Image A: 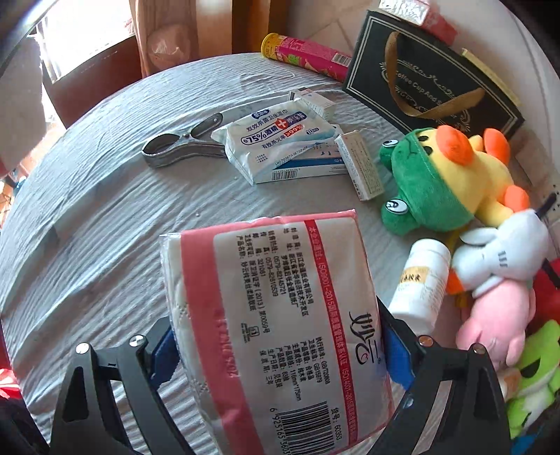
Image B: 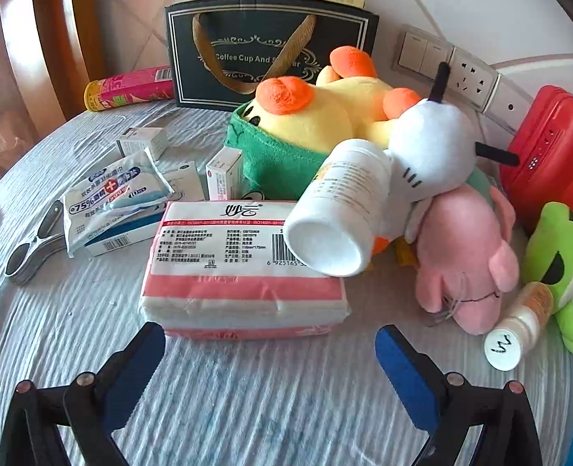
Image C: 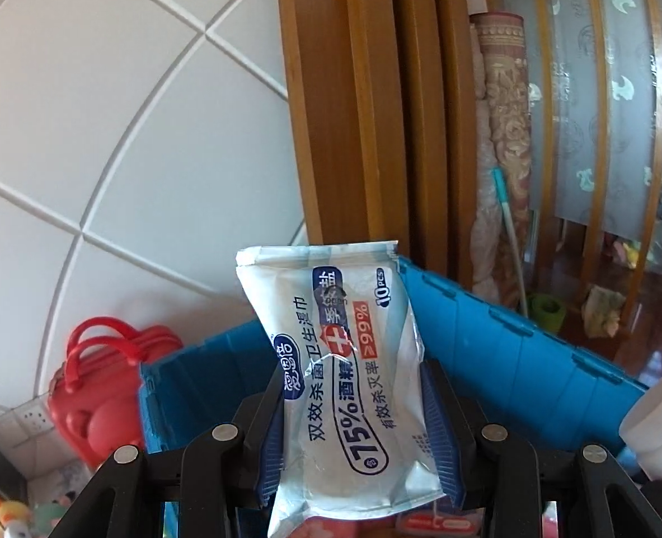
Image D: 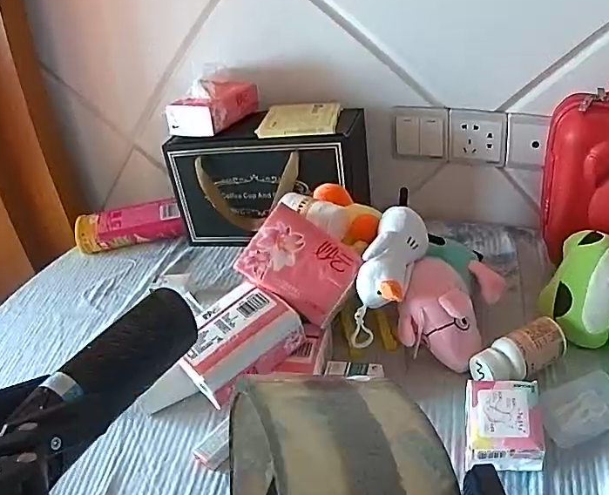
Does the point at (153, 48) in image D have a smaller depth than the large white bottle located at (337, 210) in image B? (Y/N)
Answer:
N
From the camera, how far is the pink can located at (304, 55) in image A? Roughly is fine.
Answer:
318 mm
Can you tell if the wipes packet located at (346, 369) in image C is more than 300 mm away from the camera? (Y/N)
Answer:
N
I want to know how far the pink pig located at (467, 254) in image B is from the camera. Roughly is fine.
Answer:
134 mm
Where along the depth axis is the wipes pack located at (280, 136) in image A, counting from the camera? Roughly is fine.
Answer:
207 mm
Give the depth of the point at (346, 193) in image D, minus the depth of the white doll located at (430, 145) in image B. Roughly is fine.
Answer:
540 mm
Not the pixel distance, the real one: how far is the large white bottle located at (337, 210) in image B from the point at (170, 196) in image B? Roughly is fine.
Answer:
151 mm
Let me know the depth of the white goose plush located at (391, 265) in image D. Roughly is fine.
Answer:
528 mm
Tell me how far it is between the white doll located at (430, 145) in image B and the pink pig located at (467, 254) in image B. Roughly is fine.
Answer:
72 mm
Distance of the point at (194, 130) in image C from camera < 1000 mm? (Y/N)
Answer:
Y
